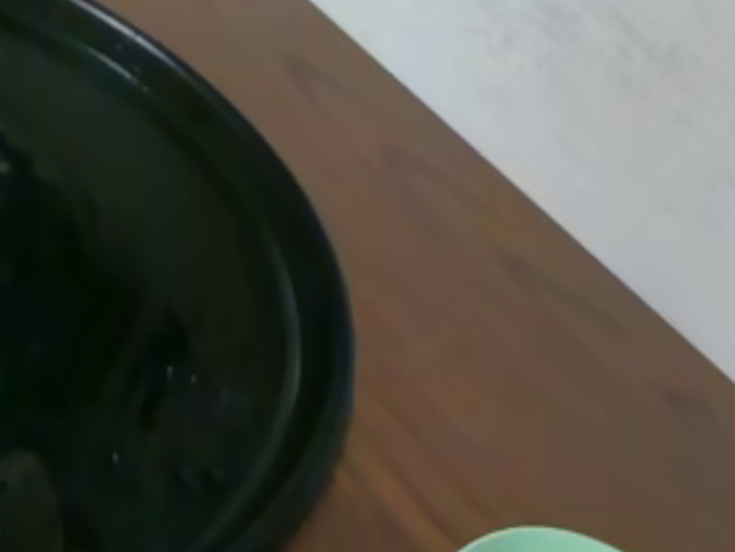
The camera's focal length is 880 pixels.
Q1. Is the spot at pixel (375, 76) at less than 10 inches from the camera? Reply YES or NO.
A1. NO

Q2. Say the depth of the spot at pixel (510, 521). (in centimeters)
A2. Somewhere near 37.5 centimeters.

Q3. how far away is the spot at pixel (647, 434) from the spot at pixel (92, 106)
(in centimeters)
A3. 33.6 centimeters or so.

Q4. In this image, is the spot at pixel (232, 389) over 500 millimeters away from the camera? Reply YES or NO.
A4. NO

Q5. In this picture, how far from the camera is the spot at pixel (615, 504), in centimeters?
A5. Around 42.1 centimeters.

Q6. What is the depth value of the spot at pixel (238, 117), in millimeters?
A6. The depth is 453 millimeters.

